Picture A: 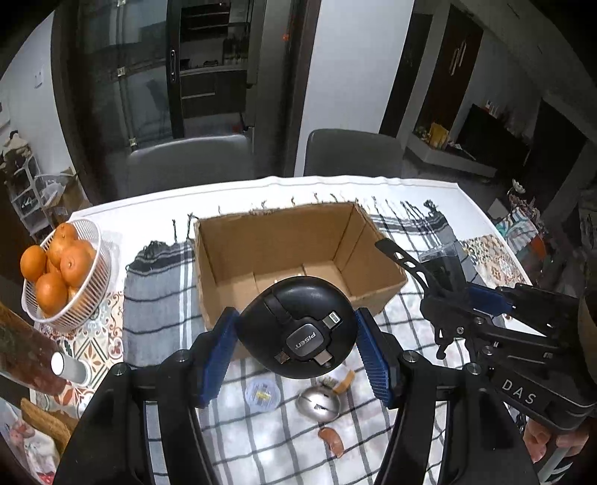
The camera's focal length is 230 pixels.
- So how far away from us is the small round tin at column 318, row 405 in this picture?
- The small round tin at column 318, row 405 appears at a camera distance of 25.8 cm.
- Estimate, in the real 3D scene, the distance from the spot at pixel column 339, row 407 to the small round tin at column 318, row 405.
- The vector from the spot at pixel column 339, row 407 to the small round tin at column 318, row 405 has a length of 3.4 cm.
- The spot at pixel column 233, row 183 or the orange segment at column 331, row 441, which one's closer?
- Between the spot at pixel column 233, row 183 and the orange segment at column 331, row 441, the nearer to the camera turns out to be the orange segment at column 331, row 441.
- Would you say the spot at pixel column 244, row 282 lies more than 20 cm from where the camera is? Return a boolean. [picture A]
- true
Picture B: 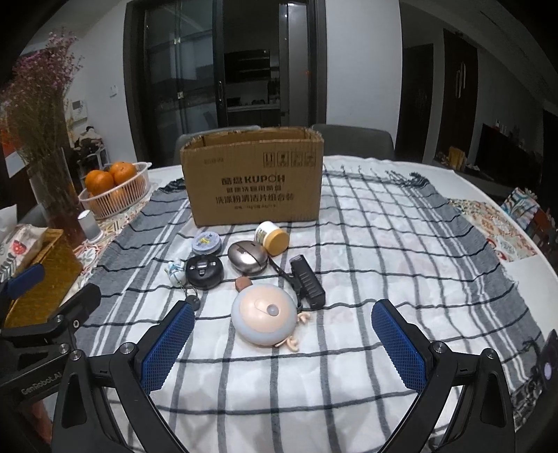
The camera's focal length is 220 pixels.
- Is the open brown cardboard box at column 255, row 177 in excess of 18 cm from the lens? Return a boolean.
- true
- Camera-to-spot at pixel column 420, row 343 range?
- The range from the camera to the spot at pixel column 420, row 343 is 6.4 cm.
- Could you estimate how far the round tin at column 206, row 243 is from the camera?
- The depth of the round tin at column 206, row 243 is 32.6 cm.
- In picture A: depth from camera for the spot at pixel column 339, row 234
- Along the camera's viewing axis, the spot at pixel column 339, row 234 is 38.1 cm out.
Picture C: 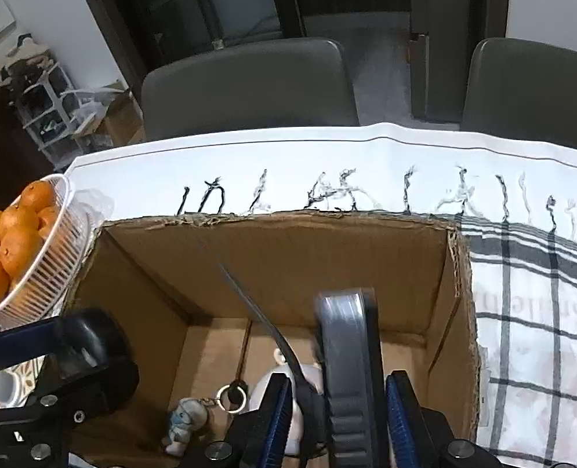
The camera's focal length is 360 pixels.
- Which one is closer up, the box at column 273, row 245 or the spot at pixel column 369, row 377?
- Comparing the box at column 273, row 245 with the spot at pixel column 369, row 377, the nearer to the camera is the spot at pixel column 369, row 377.
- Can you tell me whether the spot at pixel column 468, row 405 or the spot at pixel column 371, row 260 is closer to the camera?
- Depth-wise, of the spot at pixel column 468, row 405 and the spot at pixel column 371, row 260, the nearer is the spot at pixel column 468, row 405.
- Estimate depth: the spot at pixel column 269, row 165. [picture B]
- The estimated depth of the spot at pixel column 269, row 165 from the camera is 31.8 cm.
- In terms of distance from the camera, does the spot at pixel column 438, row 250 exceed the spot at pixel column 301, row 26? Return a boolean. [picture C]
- false
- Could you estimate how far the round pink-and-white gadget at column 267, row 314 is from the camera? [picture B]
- From where the picture was taken, the round pink-and-white gadget at column 267, row 314 is about 20.7 cm away.
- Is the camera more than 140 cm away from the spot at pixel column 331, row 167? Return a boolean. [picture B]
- false
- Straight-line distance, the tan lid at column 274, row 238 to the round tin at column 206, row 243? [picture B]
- Measured in 3D, the distance from the tan lid at column 274, row 238 to the round tin at column 206, row 243 is 10.9 cm.
